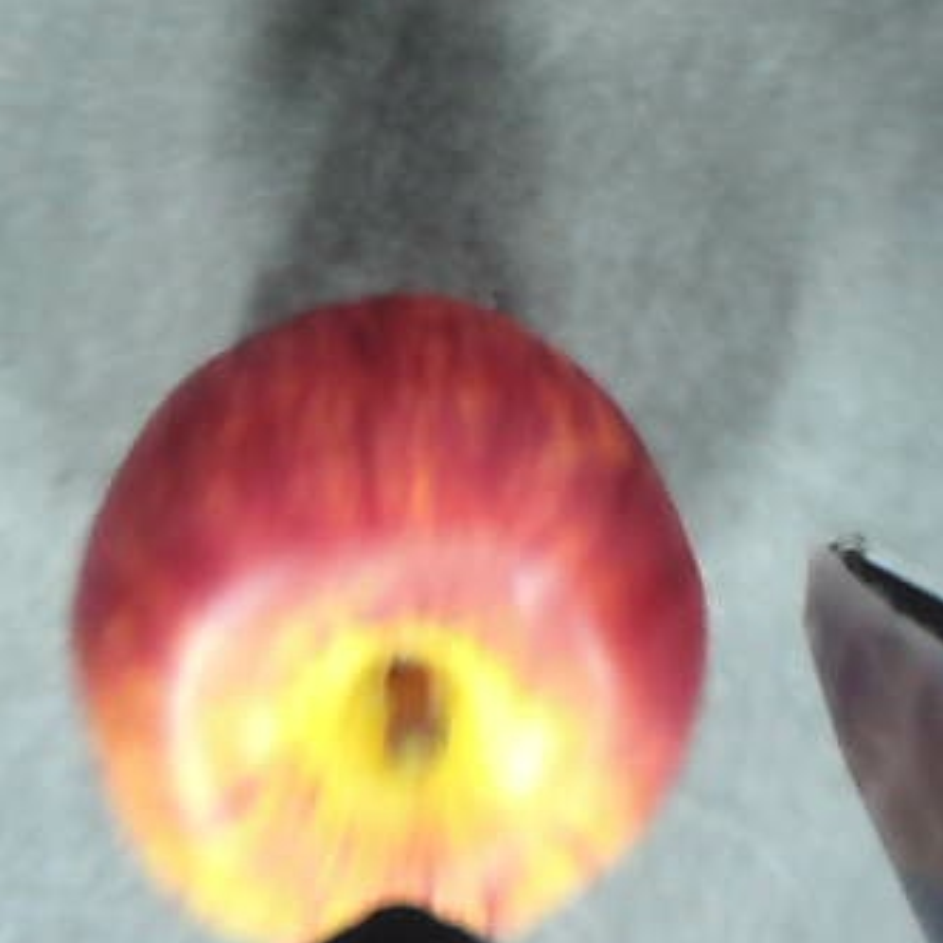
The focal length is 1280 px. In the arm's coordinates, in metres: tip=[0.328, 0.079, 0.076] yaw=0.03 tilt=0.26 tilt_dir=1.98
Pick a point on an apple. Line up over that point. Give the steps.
Apple: pixel (390, 617)
Spot straight below the gripper: (381, 575)
Gap right in the picture ≈ 0.002 m
Gap up in the picture ≈ 0.000 m
Picture right, in the arm's axes = (cos(yaw), sin(yaw)) = (cos(0.03), sin(0.03)) = (1.000, 0.030)
Picture up, in the arm's axes = (-sin(yaw), cos(yaw)) = (-0.030, 1.000)
Move = gap right × picture right + gap up × picture up = 0.002 × (1.000, 0.030) + 0.000 × (-0.030, 1.000) = (0.002, 0.000) m
Target = tip + move = (0.328, 0.079) + (0.002, 0.000) = (0.330, 0.079) m
Distance to move = √(0.002² + 0.000²) = 0.002 m
Lined up before moving (within 0.02 m)? 0.002 < 0.02, so yes
